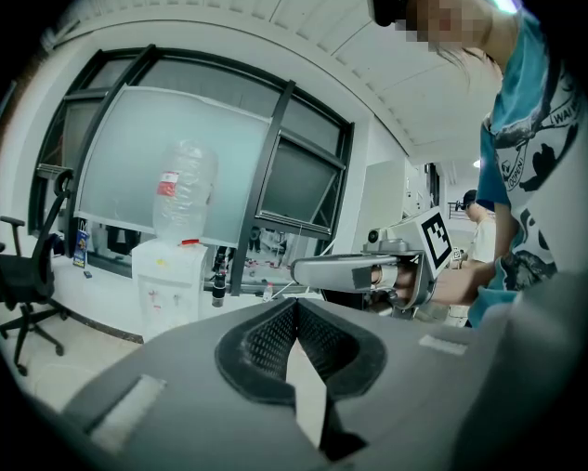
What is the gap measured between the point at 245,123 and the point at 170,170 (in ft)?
3.13

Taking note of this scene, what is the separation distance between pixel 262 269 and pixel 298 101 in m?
2.05

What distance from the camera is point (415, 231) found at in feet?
0.39

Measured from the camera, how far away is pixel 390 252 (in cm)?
14.3

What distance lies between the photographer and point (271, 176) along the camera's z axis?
4.105ft

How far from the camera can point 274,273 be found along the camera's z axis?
171.0cm

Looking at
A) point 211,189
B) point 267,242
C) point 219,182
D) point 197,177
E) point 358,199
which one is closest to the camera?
point 197,177

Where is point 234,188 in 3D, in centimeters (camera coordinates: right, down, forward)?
(-48.8, -38.8, 106.6)

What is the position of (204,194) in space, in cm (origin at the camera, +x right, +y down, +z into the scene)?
(-39.1, -17.8, 54.2)

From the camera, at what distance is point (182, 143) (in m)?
0.41

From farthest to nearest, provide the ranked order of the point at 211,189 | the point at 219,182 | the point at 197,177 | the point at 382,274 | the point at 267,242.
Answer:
the point at 267,242
the point at 219,182
the point at 211,189
the point at 197,177
the point at 382,274

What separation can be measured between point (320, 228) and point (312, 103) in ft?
4.90

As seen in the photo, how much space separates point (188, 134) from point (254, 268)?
1458 millimetres

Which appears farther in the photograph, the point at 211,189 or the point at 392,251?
the point at 211,189

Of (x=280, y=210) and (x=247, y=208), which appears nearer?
(x=247, y=208)

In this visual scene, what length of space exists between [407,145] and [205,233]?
9.964 ft

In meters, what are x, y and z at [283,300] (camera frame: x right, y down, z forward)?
(-0.008, 0.050, 0.102)

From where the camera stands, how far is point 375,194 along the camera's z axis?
1.15m

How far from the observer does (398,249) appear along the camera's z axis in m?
0.14

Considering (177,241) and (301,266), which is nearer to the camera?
(301,266)

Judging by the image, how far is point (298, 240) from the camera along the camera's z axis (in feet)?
5.94

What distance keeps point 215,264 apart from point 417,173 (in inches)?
86.57

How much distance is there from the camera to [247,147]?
105.7 centimetres
